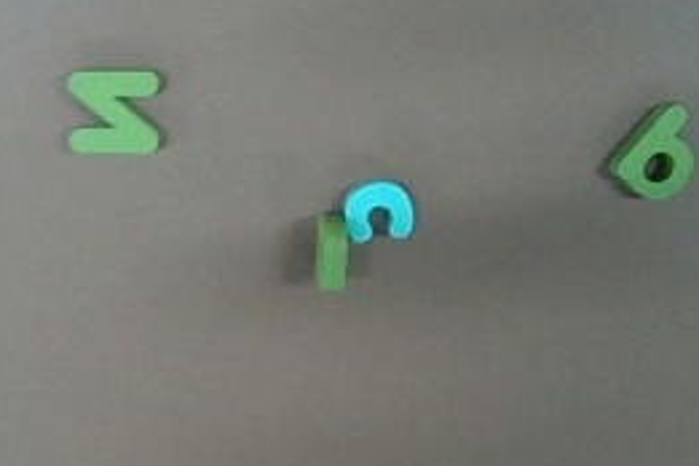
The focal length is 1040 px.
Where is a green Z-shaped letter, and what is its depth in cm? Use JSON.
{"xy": [127, 132], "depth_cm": 38.0}
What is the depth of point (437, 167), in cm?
39.0
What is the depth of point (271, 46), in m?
0.379
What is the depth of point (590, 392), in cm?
41.1
